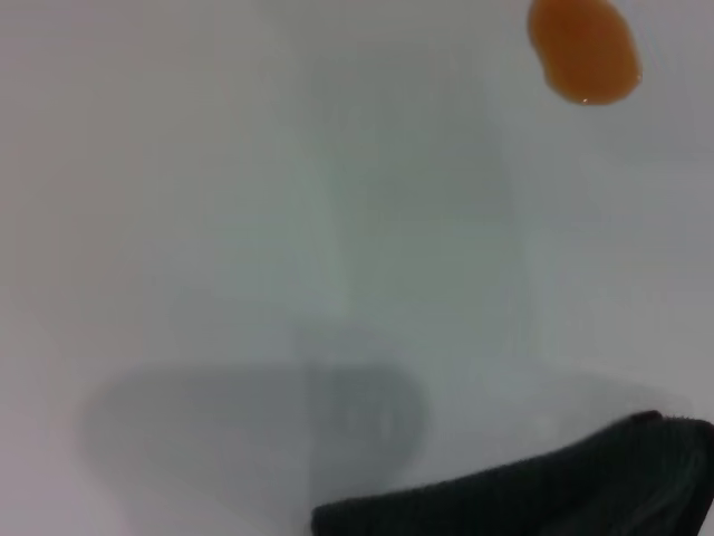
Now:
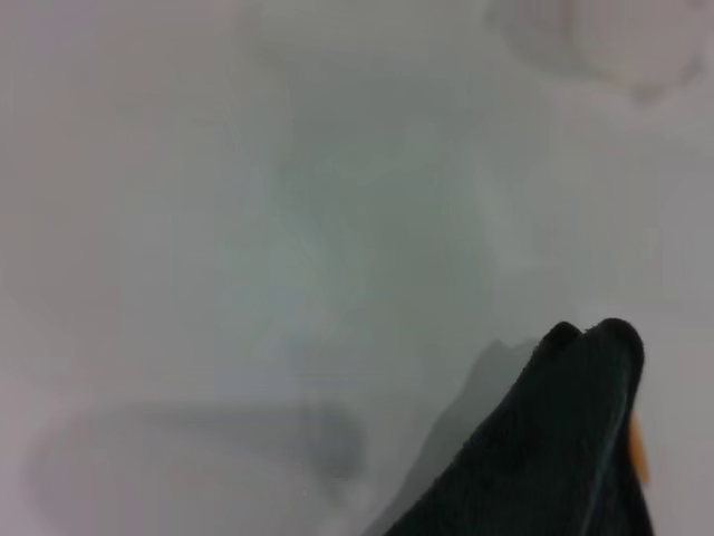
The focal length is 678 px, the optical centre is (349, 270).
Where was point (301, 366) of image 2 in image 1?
[312, 28]
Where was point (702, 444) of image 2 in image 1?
[701, 63]
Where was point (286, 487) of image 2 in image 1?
[306, 129]
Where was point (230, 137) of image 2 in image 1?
out of view
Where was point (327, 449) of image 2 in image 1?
[342, 96]
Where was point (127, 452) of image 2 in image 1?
[159, 111]
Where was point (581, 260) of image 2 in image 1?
out of view
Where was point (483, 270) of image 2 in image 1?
out of view
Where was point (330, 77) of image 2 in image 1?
out of view
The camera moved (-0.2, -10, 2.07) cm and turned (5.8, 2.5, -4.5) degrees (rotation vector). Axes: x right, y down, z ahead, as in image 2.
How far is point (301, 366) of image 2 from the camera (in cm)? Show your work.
Same point in image 1: (312, 28)
Lens distortion: small
Without the rotation = (312, 28) rotated by (-5.8, -2.5, 4.5) degrees = (300, 99)
Disparity in y = 99 − 366 = -267 px
Pixels from centre = 99 − 270 = -171 px
Depth = (focal length × move down − pixels from centre × move ahead) ÷ disparity = (678 × (-10) − (-171) × 2.07) ÷ (-267) = (-6780 − (-353.97)) ÷ (-267) = -6426.03 ÷ (-267) = 24.1 cm
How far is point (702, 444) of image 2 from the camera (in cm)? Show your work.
Same point in image 1: (701, 63)
Lens distortion: small
Without the rotation = (701, 63) rotated by (-5.8, -2.5, 4.5) degrees = (669, 165)
Disparity in y = 165 − 444 = -279 px
Pixels from centre = 165 − 270 = -105 px
Depth = (focal length × move down − pixels from centre × move ahead) ÷ disparity = (678 × (-10) − (-105) × 2.07) ÷ (-279) = (-6780 − (-217.35)) ÷ (-279) = -6562.65 ÷ (-279) = 23.5 cm
